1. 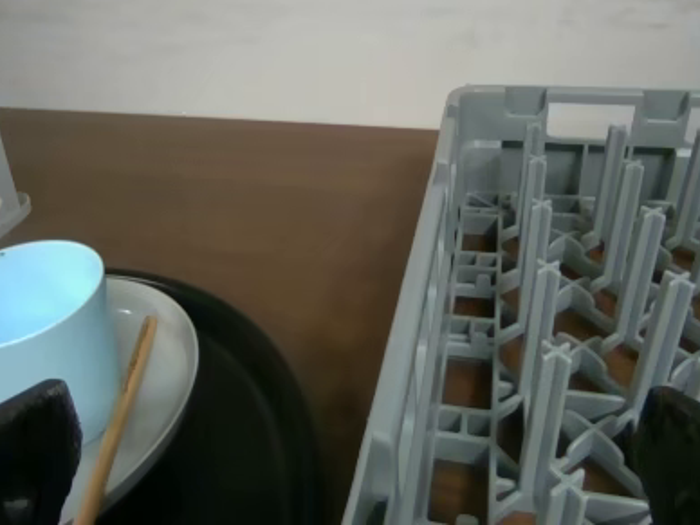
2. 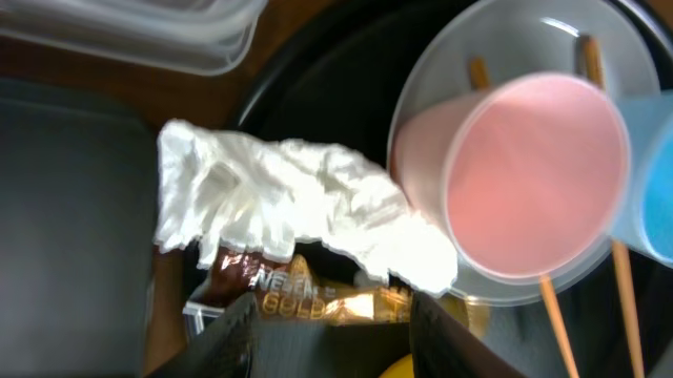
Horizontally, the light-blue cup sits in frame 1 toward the left.
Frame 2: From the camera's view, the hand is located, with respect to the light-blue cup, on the left.
